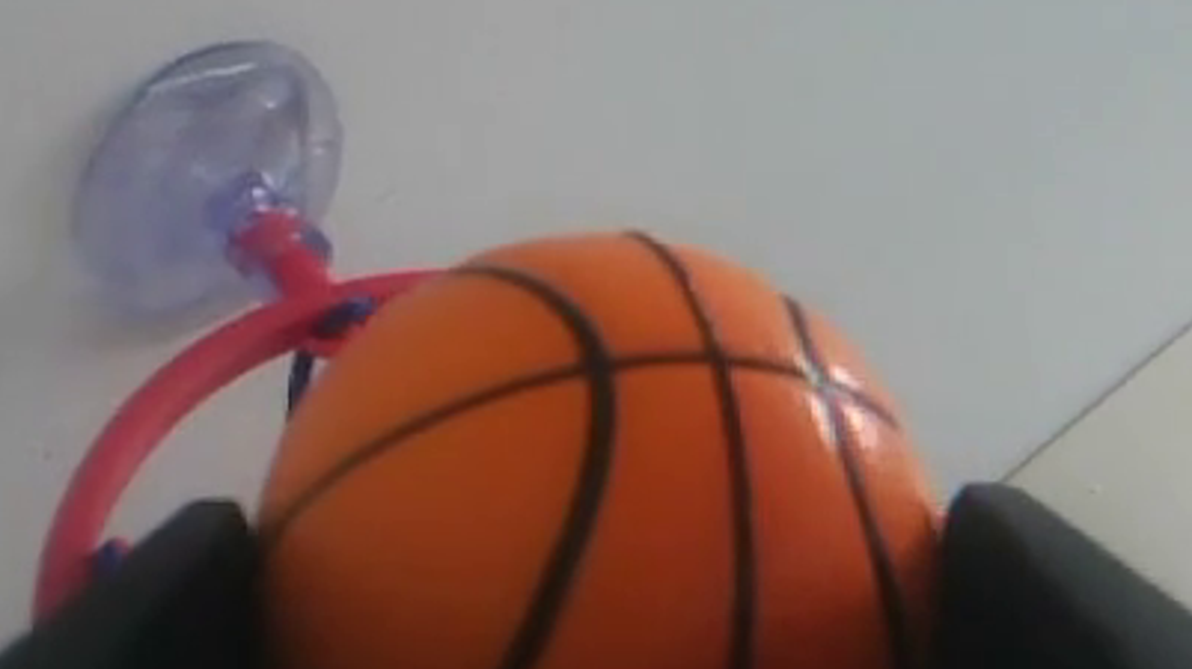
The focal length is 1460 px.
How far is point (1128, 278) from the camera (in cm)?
52.4
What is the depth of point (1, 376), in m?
0.17
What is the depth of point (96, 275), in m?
0.18
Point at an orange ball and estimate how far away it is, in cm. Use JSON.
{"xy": [598, 593], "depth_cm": 10.1}
